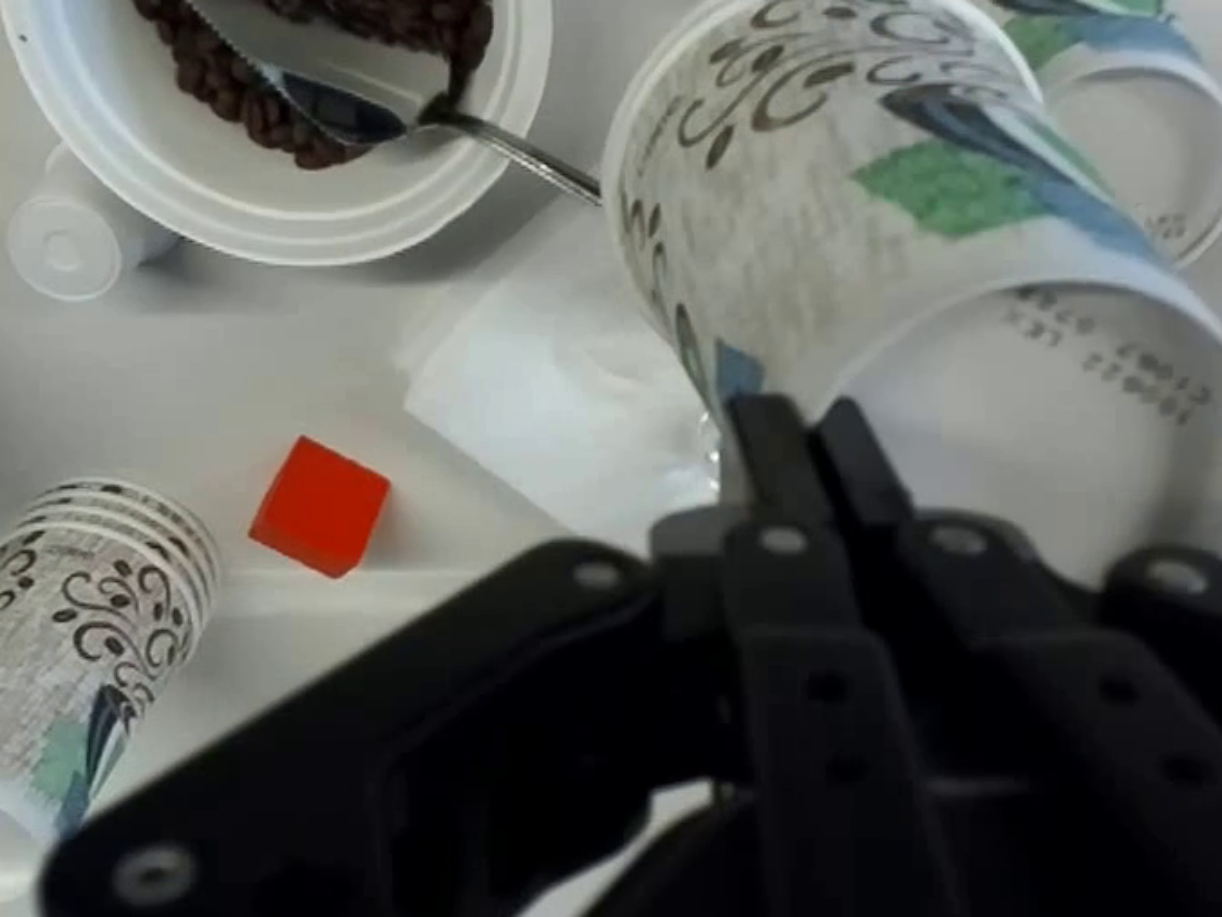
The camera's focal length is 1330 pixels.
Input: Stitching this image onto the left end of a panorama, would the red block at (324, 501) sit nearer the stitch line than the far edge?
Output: no
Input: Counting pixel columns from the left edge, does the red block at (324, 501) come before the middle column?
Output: yes
